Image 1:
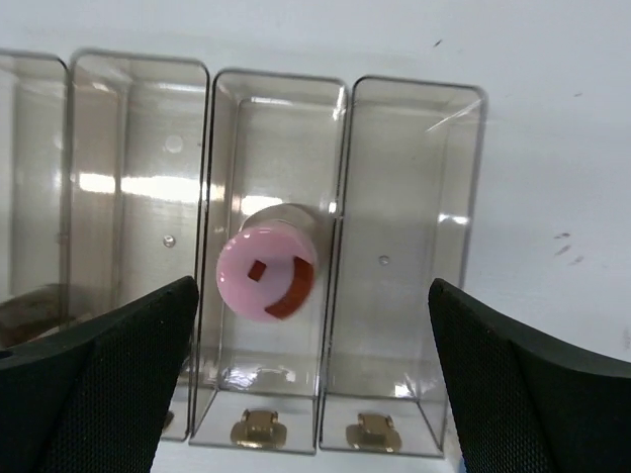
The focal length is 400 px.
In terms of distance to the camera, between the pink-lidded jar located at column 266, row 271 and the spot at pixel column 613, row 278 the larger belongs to the spot at pixel column 613, row 278.
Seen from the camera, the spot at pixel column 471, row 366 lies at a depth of 4.0in.
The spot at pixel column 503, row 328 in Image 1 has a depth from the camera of 3.7in.
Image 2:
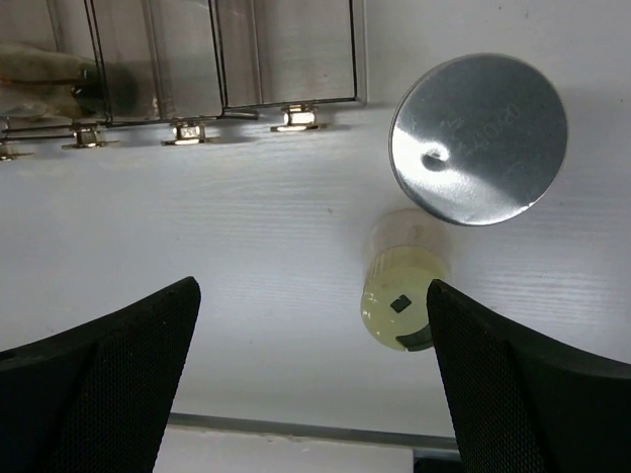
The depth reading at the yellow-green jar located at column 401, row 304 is 7.7in.
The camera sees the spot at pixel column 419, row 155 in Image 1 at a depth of 11.4in.
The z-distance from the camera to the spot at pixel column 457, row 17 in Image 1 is 10.9in.
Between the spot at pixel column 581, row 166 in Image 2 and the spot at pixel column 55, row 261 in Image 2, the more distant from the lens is the spot at pixel column 55, row 261 in Image 2.
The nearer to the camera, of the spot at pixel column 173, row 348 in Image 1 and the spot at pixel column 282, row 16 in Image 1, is the spot at pixel column 173, row 348 in Image 1.
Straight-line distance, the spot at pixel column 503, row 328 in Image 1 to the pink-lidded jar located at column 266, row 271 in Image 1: 4.6in.
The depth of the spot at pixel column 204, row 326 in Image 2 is 13.9in.
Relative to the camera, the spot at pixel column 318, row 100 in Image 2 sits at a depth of 11.0in.
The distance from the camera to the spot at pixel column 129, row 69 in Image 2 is 12.1in.
